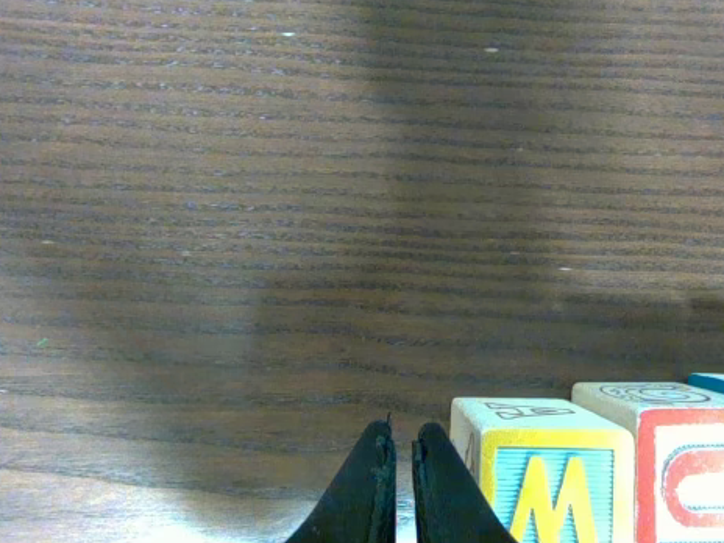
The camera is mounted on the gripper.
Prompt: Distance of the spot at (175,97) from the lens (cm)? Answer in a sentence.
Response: From where the picture was taken, the spot at (175,97) is about 12.4 centimetres away.

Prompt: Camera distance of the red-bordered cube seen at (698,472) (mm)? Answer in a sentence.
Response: Looking through the camera, the red-bordered cube seen at (698,472) is about 88 millimetres away.

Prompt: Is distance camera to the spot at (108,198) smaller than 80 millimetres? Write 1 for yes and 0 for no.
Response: 0

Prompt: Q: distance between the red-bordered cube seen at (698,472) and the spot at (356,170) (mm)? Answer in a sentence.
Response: A straight line from the red-bordered cube seen at (698,472) to the spot at (356,170) would be 95 millimetres long.

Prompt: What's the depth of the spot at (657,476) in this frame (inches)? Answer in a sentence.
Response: The spot at (657,476) appears at a camera distance of 3.5 inches.

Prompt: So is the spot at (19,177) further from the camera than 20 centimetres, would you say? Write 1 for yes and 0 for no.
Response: 0

